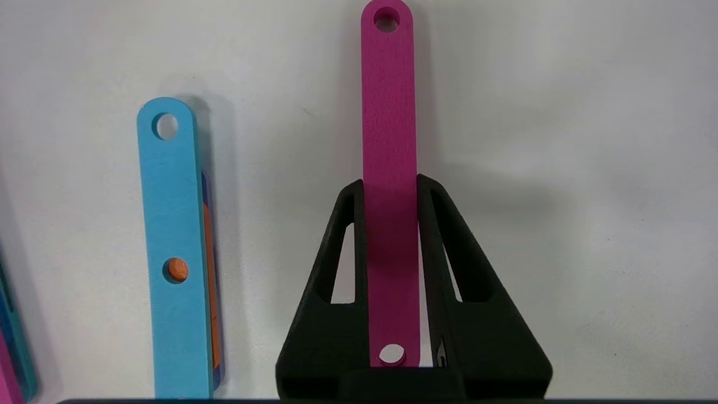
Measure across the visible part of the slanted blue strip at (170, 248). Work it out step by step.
Real size ≈ 2.1 cm
Edges: (147, 250), (205, 246)
Size in the image = √((205 − 147)² + (250 − 246)²) = 58 px
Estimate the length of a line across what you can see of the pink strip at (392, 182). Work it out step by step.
Real size ≈ 1.7 cm
Edges: (364, 183), (416, 182)
Size in the image = √((416 − 364)² + (183 − 182)²) = 52 px
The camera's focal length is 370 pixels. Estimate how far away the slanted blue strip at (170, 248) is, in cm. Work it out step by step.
Depth = focal length × real size / size in the image = 370 × 2.1 / 58 = 13.4 cm
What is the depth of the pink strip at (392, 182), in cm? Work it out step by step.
Depth = focal length × real size / size in the image = 370 × 1.7 / 52 = 12.1 cm
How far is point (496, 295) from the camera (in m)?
0.085
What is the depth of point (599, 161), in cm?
12.9
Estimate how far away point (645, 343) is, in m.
0.131
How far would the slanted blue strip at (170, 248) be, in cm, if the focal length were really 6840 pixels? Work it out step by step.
Depth = focal length × real size / size in the image = 6840 × 2.1 / 58 = 247.7 cm
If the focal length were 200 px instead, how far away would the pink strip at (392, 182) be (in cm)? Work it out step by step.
Depth = focal length × real size / size in the image = 200 × 1.7 / 52 = 6.5 cm
